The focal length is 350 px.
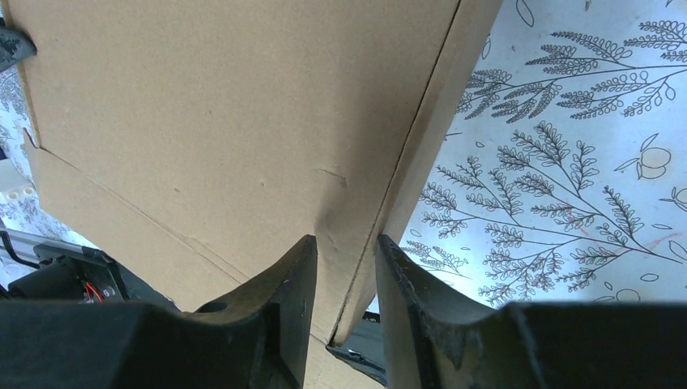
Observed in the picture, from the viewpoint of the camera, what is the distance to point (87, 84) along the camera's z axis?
0.194m

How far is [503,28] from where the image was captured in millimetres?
149

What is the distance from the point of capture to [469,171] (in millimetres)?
179

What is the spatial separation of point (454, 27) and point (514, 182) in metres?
0.095

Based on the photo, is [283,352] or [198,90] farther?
[198,90]

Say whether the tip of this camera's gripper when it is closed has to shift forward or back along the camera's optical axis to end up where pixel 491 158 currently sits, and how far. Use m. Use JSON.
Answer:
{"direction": "forward", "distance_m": 0.022}

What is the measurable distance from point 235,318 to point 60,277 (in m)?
0.506

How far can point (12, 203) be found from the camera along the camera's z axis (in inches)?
19.39

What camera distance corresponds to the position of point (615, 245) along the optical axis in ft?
0.529

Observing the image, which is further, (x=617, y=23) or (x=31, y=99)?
(x=31, y=99)

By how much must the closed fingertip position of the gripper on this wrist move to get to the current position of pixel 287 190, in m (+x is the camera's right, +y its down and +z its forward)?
(-0.025, -0.022, 0.004)

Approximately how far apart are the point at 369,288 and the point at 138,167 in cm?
14.8

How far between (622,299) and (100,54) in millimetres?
290

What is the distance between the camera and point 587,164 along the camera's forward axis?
6.06 inches

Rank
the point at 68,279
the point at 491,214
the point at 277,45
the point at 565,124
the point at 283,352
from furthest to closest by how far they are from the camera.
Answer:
the point at 68,279
the point at 491,214
the point at 565,124
the point at 277,45
the point at 283,352

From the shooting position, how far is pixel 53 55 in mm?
200

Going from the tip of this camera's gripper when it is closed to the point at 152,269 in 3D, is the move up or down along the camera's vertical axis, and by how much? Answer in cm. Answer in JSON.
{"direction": "down", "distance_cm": 2.9}

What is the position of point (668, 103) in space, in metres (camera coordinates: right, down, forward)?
(0.124, -0.037, 0.134)

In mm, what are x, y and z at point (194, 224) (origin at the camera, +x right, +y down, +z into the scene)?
(-84, 14, 193)

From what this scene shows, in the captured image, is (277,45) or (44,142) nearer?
(277,45)

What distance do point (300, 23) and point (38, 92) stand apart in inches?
8.10

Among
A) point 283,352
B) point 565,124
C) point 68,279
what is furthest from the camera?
point 68,279

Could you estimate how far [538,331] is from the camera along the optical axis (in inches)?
1.24

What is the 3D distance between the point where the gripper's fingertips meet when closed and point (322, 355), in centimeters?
7.1

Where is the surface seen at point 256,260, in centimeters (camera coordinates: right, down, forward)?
(-4.6, 3.2, 17.9)

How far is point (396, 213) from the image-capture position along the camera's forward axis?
0.139 meters
